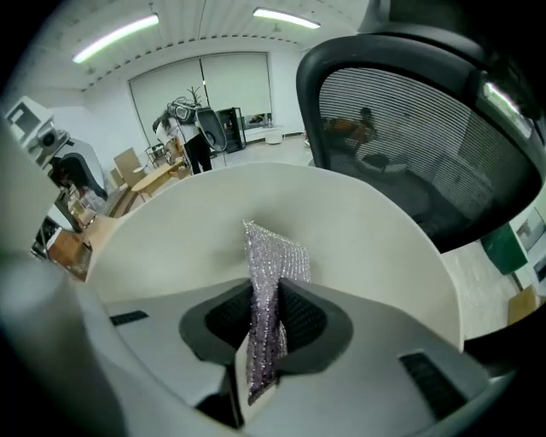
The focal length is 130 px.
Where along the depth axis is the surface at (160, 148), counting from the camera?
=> 2.38 metres
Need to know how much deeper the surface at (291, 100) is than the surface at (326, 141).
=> 2.76 metres
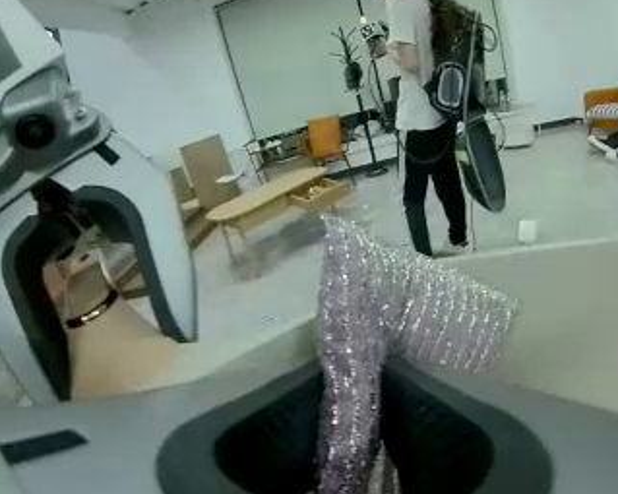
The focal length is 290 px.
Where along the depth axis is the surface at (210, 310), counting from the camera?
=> 1.98 metres
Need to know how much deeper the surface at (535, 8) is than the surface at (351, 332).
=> 2.03 metres
